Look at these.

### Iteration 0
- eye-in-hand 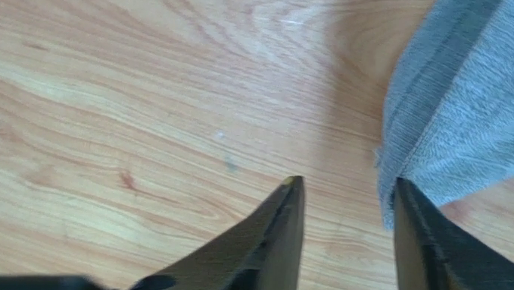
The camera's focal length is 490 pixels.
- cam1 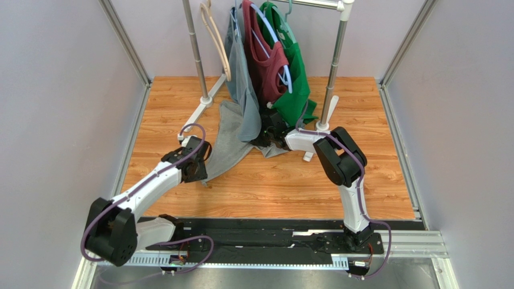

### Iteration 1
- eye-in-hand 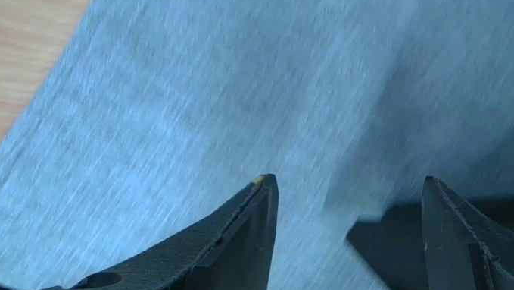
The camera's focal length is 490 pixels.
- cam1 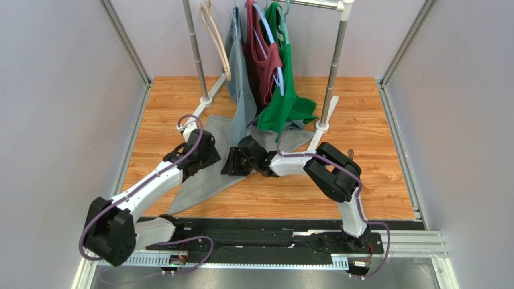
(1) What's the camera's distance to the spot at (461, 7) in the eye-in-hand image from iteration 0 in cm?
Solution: 15.5 centimetres
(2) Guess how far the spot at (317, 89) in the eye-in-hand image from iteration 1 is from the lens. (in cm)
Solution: 22.0 centimetres
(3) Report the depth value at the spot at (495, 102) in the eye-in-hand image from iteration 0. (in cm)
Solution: 16.2 centimetres
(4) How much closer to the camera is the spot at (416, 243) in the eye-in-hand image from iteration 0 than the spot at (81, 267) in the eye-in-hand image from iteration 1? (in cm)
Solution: 12.8 centimetres
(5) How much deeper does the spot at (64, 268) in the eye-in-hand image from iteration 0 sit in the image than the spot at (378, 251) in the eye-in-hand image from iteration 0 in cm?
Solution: 4.2 centimetres
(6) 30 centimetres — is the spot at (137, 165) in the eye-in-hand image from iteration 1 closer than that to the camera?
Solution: yes
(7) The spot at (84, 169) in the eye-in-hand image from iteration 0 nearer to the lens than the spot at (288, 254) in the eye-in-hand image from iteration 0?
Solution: no
